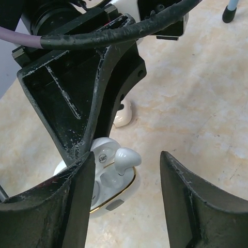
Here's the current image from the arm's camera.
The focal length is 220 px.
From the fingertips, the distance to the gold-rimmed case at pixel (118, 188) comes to 24 millimeters.
